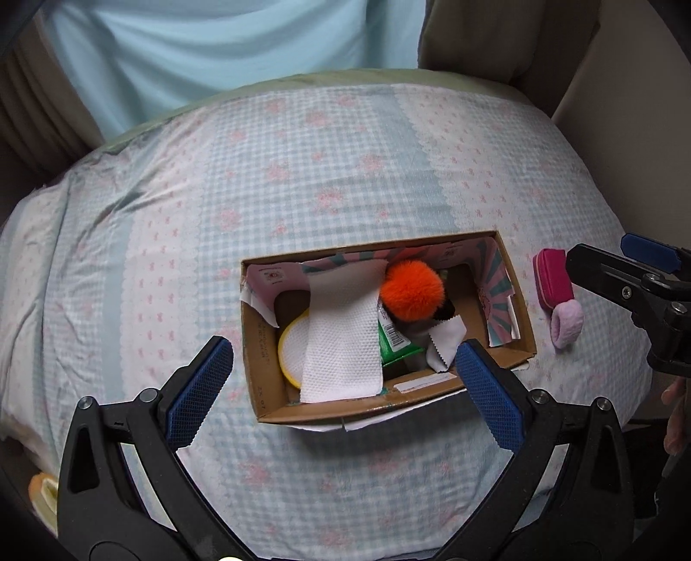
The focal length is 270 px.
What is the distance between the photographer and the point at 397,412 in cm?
22.6

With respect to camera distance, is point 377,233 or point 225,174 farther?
point 225,174

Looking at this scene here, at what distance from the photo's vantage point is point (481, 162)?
1.532ft

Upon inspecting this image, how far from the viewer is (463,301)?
0.36 meters

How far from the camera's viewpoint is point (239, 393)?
310 mm

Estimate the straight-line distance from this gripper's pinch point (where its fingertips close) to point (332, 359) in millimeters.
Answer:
194

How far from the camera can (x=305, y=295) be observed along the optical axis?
1.174 ft

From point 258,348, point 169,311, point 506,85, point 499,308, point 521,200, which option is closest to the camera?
point 258,348

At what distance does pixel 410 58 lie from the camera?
2.386 ft

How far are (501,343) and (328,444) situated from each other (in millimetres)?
266

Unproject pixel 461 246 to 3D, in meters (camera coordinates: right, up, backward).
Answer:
(0.148, 0.022, -0.318)

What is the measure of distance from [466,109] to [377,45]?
1.496ft

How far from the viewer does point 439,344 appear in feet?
0.96

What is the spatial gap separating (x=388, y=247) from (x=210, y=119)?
1.758 feet

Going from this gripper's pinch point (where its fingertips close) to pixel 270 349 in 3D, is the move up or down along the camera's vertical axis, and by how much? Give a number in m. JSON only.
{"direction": "down", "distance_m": 0.068}

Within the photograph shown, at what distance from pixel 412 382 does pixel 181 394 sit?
255mm

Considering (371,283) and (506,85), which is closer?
(371,283)

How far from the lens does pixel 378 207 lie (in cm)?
42.1

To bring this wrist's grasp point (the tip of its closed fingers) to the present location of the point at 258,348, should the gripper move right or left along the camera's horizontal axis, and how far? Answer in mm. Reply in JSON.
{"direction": "left", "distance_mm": 95}

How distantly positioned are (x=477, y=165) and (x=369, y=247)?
34.4 cm

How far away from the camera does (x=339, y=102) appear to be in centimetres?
51.8

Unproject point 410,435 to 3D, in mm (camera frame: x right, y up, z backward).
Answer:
(86, -228, -293)

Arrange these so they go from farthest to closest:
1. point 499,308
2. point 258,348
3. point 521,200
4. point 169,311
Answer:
point 521,200, point 169,311, point 499,308, point 258,348

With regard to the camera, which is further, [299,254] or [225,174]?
[225,174]

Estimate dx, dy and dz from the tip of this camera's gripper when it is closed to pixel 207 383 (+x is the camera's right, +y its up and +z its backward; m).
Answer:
(-0.055, -0.013, 0.042)

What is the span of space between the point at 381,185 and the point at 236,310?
12.05 inches

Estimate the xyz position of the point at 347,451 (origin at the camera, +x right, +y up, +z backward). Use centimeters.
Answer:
(0.1, -24.5, -28.4)
